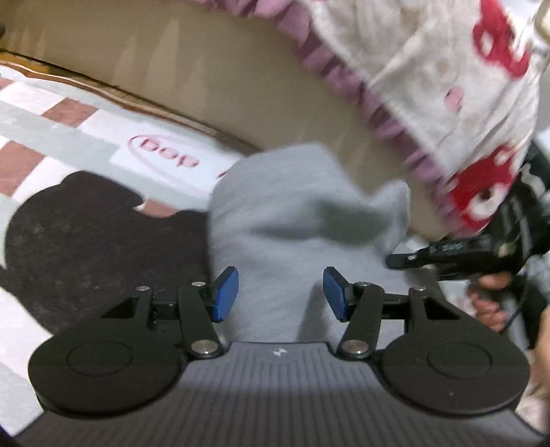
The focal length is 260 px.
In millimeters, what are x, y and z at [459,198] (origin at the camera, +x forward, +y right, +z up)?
(461, 396, 33)

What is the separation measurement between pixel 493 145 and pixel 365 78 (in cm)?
29.3

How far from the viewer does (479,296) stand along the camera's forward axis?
0.722ft

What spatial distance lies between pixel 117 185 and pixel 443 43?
0.479m

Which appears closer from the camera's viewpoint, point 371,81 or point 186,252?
point 186,252

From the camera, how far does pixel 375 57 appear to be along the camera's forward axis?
291mm

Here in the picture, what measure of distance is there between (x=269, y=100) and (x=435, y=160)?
0.289 m

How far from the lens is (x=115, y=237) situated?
206 millimetres

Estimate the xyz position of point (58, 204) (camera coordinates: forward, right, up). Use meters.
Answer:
(0.188, -0.222, 0.009)

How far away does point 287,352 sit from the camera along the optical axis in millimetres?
61

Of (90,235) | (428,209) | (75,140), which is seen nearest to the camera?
(90,235)

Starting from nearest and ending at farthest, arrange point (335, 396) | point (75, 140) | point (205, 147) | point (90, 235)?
point (335, 396), point (90, 235), point (75, 140), point (205, 147)

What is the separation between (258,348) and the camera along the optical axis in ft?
0.204

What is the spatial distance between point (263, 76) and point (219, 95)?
71 mm

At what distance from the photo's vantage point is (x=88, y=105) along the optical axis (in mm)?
294

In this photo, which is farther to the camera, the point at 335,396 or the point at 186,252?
the point at 186,252

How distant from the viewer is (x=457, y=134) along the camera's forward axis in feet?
1.110

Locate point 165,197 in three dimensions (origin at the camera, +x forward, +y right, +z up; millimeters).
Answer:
(266, -126, 18)

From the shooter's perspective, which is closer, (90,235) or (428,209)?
(90,235)

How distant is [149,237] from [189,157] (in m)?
0.143

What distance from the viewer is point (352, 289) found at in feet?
0.350

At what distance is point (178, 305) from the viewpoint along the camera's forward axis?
3.29 inches

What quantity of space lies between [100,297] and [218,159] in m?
0.248
